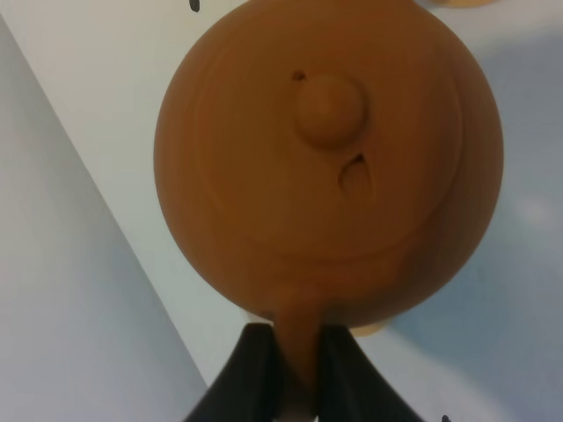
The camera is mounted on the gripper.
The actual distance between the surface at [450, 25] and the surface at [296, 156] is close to 4.5 in.
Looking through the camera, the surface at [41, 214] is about 17.5 in away.
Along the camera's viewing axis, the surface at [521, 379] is 8.5 in out.
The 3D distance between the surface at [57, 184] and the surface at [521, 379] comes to 15.0 in.
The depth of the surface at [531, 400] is 8.5 in.
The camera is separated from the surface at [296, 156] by 4.0 in.
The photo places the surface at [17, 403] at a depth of 15.4 in.
